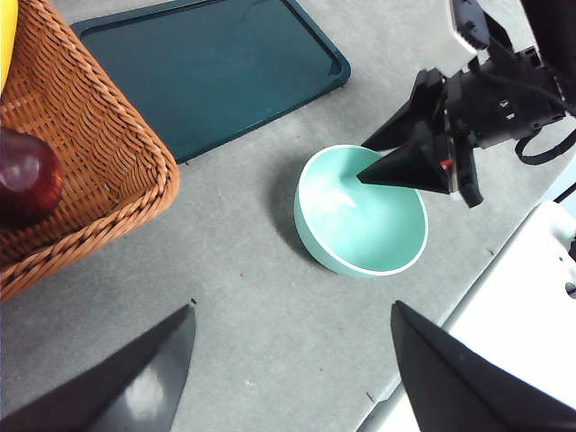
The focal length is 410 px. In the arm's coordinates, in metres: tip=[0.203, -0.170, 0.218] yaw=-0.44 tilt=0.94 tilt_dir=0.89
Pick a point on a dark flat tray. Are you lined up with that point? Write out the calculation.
Dark flat tray: pixel (208, 73)
Going straight down, the gripper lands at: (210, 400)
Offset right in the picture: about -0.034 m
Offset up in the picture: about 0.295 m
Picture right, in the arm's axes = (cos(yaw), sin(yaw)) = (cos(-0.44), sin(-0.44)) = (0.905, -0.426)
Picture up, in the arm's axes = (-sin(yaw), cos(yaw)) = (0.426, 0.905)
Move = offset right * picture right + offset up * picture up = -0.034 * (0.905, -0.426) + 0.295 * (0.426, 0.905) = (0.095, 0.281) m
Target = tip + move = (0.203, -0.170) + (0.095, 0.281) = (0.298, 0.111) m
Distance to move = sqrt(0.095^2 + 0.281^2) = 0.297 m
Lined up (within 0.02 m)? 0.297 >= 0.02, so no
